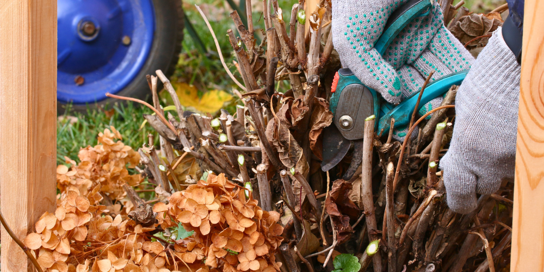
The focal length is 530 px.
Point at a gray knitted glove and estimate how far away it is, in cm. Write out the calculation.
Position in the image: (483, 127)
Endpoints: (465, 212), (500, 28)
Apparent span = √((500 − 465)² + (212 − 28)²) = 187 px
Physical span ≈ 16.9 cm
Depth = focal length × physical span / apparent span = 530 × 16.9 / 187 = 47.9 cm
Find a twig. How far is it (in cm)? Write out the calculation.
Position in the image: (406, 142)
Endpoints: (393, 189), (442, 106)
Apparent span = √((442 − 393)² + (189 − 106)²) = 96 px
Physical span ≈ 9.4 cm
Depth = focal length × physical span / apparent span = 530 × 9.4 / 96 = 51.9 cm
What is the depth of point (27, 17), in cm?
48.9
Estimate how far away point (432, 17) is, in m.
0.547
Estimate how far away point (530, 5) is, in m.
0.399
